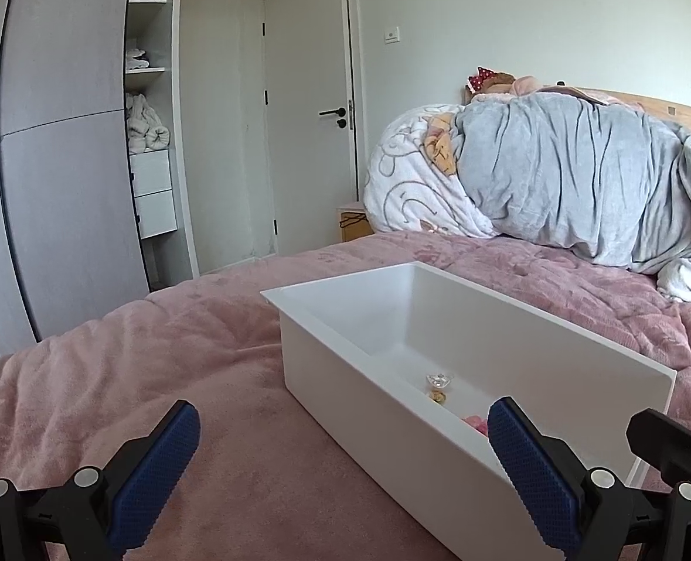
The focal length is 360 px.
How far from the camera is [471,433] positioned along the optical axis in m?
0.141

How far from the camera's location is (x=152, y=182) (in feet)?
4.810

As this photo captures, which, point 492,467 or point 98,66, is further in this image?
point 98,66

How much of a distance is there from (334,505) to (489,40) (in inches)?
66.26

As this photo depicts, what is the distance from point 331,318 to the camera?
1.113ft

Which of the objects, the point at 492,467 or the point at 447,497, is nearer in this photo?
the point at 492,467

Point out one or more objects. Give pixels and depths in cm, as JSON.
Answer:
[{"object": "box", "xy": [349, 390], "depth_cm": 22.0}, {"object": "bedspread", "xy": [162, 355], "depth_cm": 33.8}]

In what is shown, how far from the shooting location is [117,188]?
4.268ft

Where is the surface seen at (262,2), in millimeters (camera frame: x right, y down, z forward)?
(-587, -2049, 1996)

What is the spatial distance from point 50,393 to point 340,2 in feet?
7.115

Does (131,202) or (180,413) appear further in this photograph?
(131,202)

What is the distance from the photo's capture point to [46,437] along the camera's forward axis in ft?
0.721

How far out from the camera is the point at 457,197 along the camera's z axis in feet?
2.671

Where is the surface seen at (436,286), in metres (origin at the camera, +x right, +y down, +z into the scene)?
(0.093, 0.006, 0.358)

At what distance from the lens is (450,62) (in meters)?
1.375

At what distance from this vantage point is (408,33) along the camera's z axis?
4.785ft

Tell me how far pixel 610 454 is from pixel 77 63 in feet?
6.198

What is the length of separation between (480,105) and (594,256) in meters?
0.490
